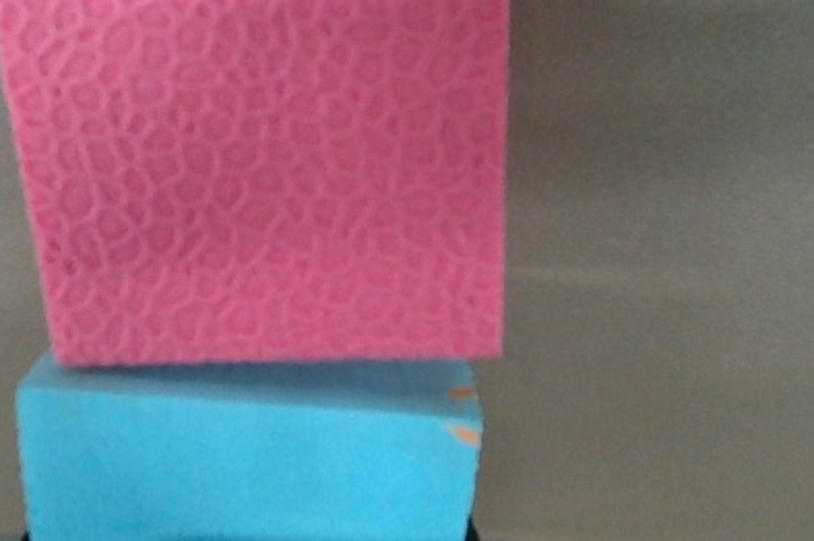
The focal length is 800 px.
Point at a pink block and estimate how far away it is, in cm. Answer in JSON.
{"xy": [253, 54], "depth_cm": 9.0}
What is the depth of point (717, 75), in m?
0.144
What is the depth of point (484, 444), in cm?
17.3
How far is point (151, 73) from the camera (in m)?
0.091
